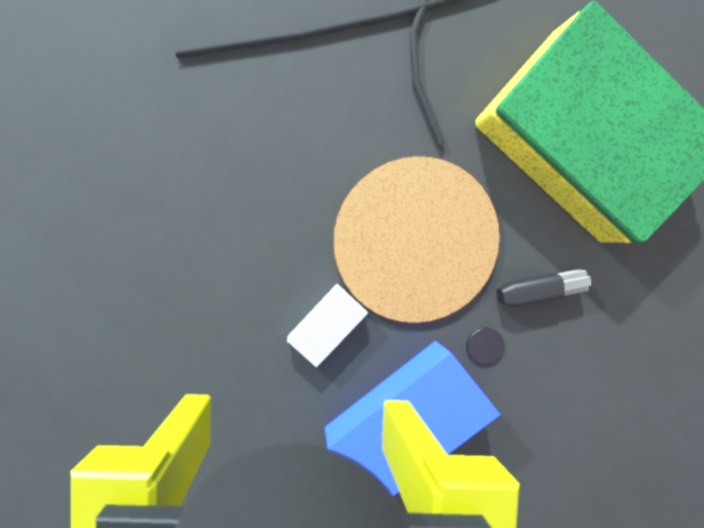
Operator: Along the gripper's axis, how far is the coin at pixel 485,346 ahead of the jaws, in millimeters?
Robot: 59 mm
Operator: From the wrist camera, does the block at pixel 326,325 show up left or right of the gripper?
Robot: right
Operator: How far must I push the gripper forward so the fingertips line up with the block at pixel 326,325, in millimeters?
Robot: 48 mm
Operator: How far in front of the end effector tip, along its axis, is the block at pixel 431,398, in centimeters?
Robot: 3.9 cm
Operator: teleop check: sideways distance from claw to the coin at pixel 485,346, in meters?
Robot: right 0.111 m
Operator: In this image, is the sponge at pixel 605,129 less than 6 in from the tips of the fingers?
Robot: nope
